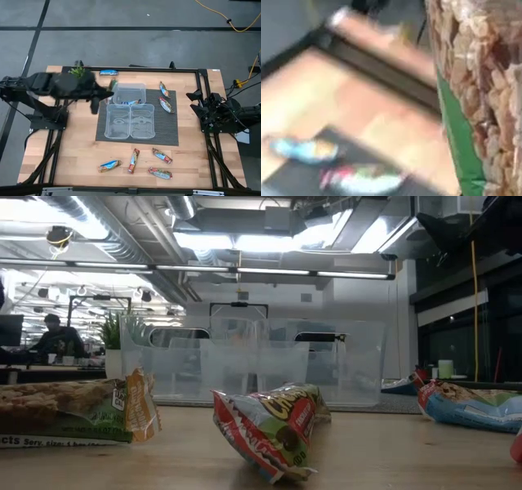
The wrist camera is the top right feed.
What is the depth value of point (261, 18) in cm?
225.9 cm.
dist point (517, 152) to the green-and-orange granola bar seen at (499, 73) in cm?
1.6 cm.
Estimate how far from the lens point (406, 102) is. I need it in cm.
78.2 cm.
